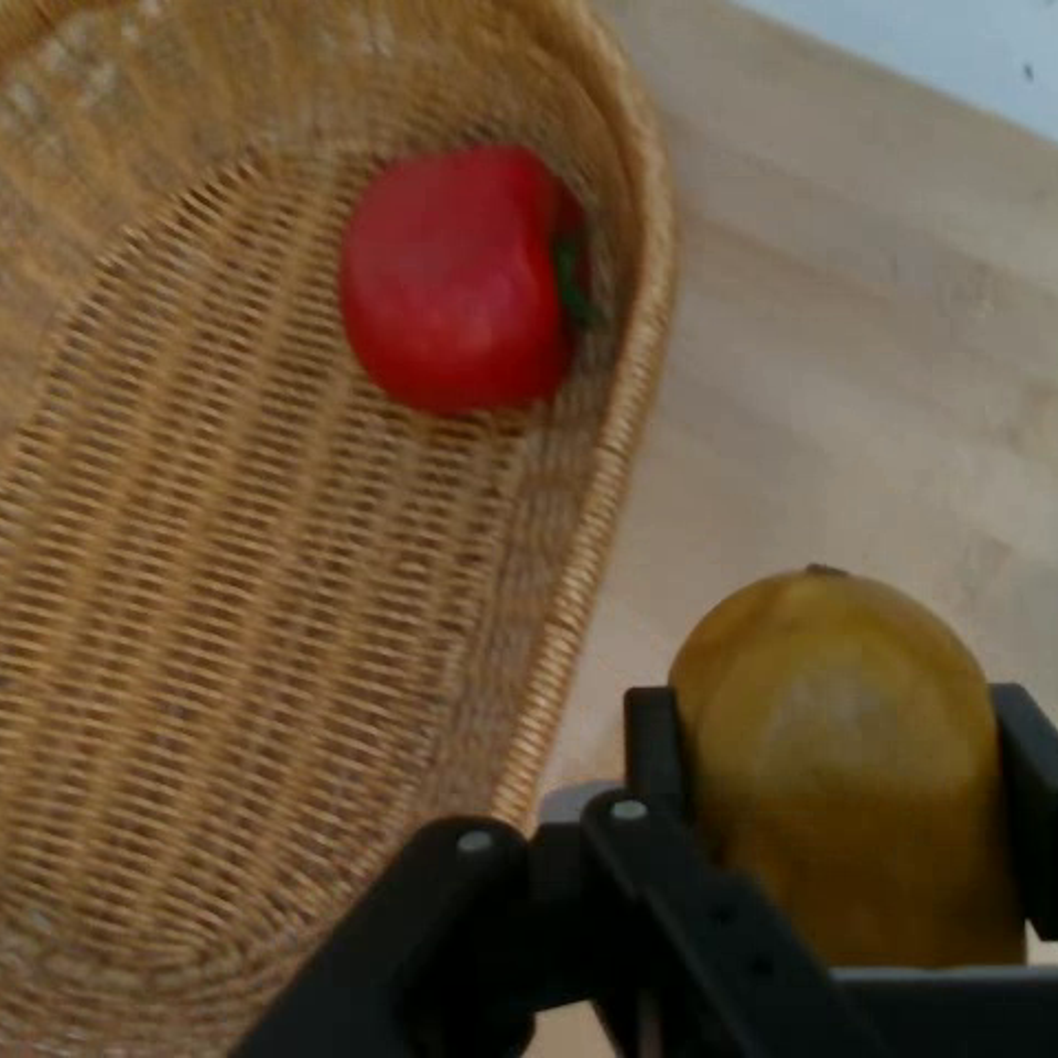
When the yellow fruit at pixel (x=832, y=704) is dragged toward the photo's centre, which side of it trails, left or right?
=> right
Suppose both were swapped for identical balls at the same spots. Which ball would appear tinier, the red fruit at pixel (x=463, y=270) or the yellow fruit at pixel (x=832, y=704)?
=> the red fruit
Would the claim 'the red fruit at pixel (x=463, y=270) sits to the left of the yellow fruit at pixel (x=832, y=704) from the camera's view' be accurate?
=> yes
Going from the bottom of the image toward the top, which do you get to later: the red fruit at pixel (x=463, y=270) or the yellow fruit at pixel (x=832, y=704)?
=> the red fruit
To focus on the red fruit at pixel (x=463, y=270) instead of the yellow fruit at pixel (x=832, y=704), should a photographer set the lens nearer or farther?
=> farther
